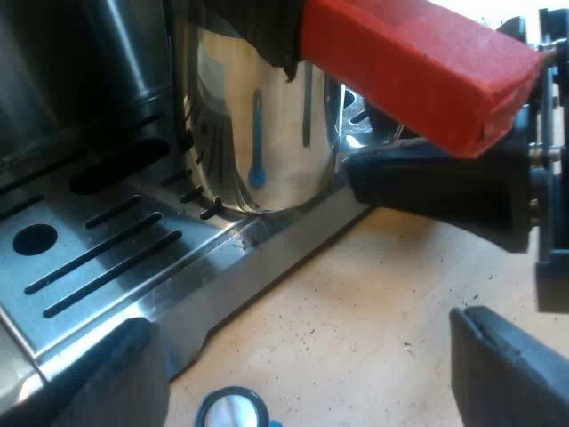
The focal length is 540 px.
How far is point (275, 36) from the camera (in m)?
0.122
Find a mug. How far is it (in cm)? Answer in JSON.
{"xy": [267, 133], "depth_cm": 22.0}
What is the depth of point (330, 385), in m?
0.263
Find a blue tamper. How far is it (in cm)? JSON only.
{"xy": [231, 411], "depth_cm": 18.2}
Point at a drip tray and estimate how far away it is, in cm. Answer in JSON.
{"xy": [98, 258], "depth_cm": 23.6}
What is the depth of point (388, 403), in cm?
25.8
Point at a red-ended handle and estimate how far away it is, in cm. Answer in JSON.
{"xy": [418, 71], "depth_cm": 10.1}
